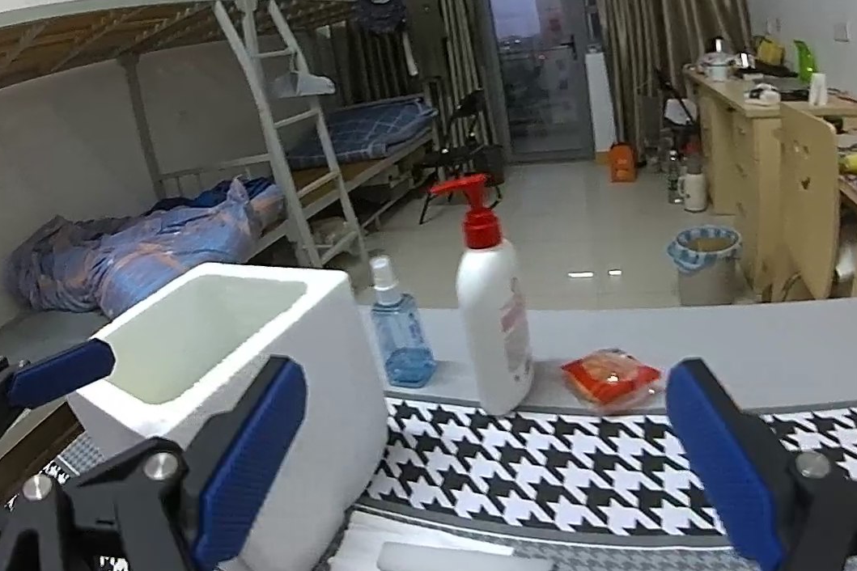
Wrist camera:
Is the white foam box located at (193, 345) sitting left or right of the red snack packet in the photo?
left
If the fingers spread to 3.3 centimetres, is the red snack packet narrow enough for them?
No
